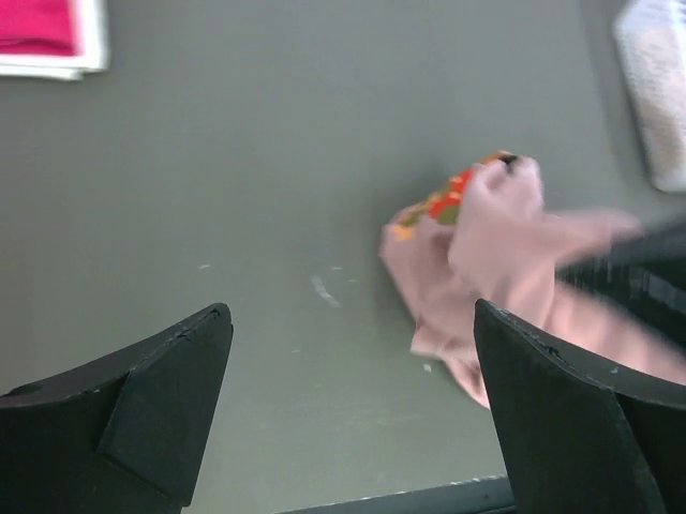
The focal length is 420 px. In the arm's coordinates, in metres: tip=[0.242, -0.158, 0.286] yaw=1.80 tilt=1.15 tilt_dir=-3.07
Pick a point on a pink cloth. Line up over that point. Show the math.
Pink cloth: pixel (36, 27)
Going straight down, the gripper lands at: (261, 345)
Offset right in the image ≈ -0.208 m
Offset up in the image ≈ 0.257 m
Image right, in the arm's axes = (cos(yaw), sin(yaw)) = (cos(1.80), sin(1.80)) = (-0.227, 0.974)
Image up, in the arm's axes = (-sin(yaw), cos(yaw)) = (-0.974, -0.227)
Move = offset right × image right + offset up × image up = -0.208 × (-0.227, 0.974) + 0.257 × (-0.974, -0.227) = (-0.203, -0.261) m
New position = tip + move = (0.242, -0.158) + (-0.203, -0.261) = (0.039, -0.419) m
Length of the move = √((-0.203)² + (-0.261)²) = 0.331 m
Lined up already (within 0.02 m)? 0.331 ≥ 0.02, so no
